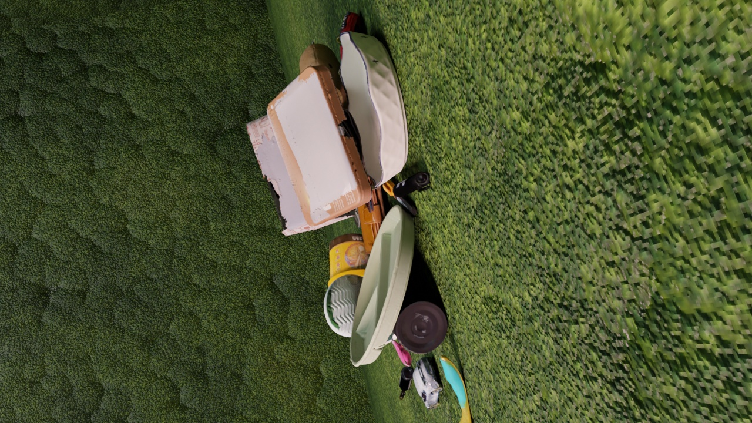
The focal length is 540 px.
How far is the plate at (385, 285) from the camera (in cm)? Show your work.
Opposite edges: (400, 206), (356, 366)
Actual size ≈ 23.3 cm
Size in pixels = √((400 − 356)² + (366 − 206)²) = 166 px
Depth = focal length × actual size / size in pixels = 540 × 23.3 / 166 = 75.8 cm
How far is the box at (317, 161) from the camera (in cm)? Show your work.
Opposite edges: (291, 82), (340, 220)
Actual size ≈ 20.4 cm
Size in pixels = √((340 − 291)² + (220 − 82)²) = 146 px
Depth = focal length × actual size / size in pixels = 540 × 20.4 / 146 = 75.5 cm
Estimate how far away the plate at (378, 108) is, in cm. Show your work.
Opposite edges: (357, 32), (394, 176)
Actual size ≈ 19.7 cm
Size in pixels = √((394 − 357)² + (176 − 32)²) = 149 px
Depth = focal length × actual size / size in pixels = 540 × 19.7 / 149 = 71.4 cm
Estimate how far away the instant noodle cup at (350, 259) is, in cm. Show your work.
Opposite edges: (361, 235), (327, 285)
Actual size ≈ 13.9 cm
Size in pixels = √((361 − 327)² + (285 − 235)²) = 60 px
Depth = focal length × actual size / size in pixels = 540 × 13.9 / 60 = 125.1 cm
